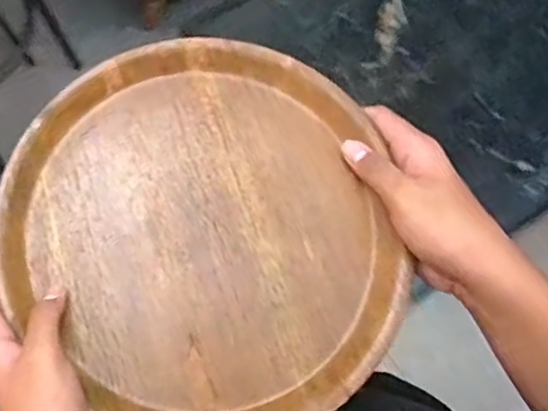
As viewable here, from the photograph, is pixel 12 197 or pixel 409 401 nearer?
pixel 409 401

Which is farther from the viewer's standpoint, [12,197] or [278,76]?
[278,76]

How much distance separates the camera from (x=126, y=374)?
0.421 metres

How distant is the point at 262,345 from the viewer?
1.441ft

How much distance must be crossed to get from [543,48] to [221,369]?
1063mm

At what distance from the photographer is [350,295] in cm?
45.7

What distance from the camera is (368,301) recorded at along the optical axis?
0.454 m

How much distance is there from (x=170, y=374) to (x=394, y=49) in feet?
2.998

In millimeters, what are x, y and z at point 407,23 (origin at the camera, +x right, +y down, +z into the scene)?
(241, -341, 1207)

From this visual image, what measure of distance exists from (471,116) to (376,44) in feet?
0.701

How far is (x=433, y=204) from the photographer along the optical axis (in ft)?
1.401

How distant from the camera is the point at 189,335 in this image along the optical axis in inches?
17.12

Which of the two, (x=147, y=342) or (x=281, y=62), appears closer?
(x=147, y=342)

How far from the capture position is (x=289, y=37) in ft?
3.946

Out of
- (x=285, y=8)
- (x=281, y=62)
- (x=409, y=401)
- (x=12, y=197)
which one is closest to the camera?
(x=409, y=401)

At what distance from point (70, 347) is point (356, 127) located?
26.6 cm

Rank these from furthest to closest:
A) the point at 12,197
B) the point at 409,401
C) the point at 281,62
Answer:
the point at 281,62, the point at 12,197, the point at 409,401

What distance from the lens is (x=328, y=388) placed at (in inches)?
16.77

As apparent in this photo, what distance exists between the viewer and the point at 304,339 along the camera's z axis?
445 mm

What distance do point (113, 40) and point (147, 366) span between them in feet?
5.646

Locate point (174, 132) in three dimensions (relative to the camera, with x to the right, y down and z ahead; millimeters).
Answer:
(-78, -56, 471)

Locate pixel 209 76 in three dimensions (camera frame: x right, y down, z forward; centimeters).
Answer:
(-5.2, -10.2, 48.5)

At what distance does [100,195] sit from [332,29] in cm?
81.1
